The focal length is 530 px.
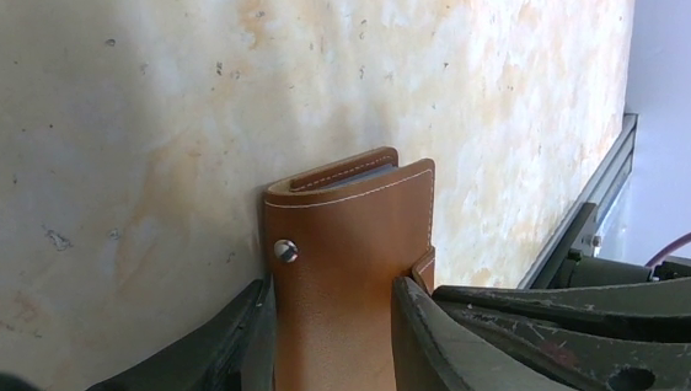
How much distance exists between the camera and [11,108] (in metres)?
0.092

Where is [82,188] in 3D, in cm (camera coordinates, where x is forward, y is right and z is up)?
(10.5, -5.3, 0.1)

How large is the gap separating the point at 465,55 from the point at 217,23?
143 mm

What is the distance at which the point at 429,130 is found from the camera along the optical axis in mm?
223

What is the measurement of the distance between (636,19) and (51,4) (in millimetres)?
634

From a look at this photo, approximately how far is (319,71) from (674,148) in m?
0.609

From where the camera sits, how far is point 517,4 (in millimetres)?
281

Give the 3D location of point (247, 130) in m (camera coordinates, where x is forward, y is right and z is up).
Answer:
(0.139, -0.026, 0.017)

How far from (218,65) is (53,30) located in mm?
39

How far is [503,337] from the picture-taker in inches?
5.65

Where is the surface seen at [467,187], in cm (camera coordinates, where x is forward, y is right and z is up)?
(26.6, 6.0, 0.4)

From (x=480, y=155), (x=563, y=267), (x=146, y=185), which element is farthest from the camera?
(x=563, y=267)

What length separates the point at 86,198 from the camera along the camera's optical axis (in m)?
0.106

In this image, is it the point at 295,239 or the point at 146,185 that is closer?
the point at 146,185

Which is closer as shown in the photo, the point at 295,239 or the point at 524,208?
the point at 295,239

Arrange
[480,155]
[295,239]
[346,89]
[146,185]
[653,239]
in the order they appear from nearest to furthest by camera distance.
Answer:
[146,185]
[295,239]
[346,89]
[480,155]
[653,239]

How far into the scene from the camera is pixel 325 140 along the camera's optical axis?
166 mm

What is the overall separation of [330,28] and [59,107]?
0.086 metres

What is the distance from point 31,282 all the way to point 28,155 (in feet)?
0.079

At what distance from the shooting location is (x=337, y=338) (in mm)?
160

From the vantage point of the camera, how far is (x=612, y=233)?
664 millimetres

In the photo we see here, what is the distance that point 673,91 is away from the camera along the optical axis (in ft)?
1.973

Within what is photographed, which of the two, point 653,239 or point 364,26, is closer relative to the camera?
point 364,26
